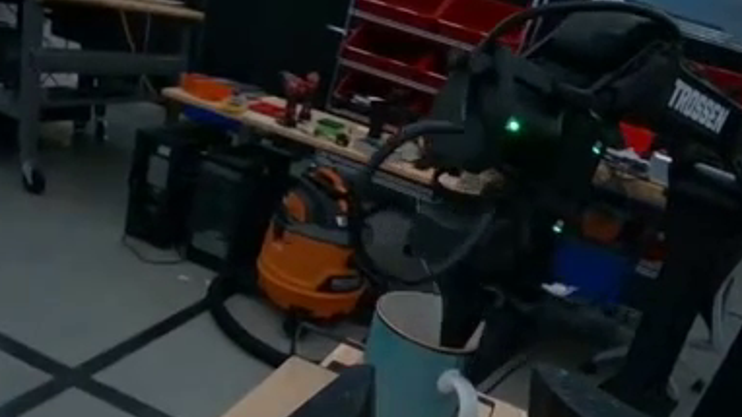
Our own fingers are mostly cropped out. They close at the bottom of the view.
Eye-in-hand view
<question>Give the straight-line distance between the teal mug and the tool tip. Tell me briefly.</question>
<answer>roughly 35.8 cm</answer>
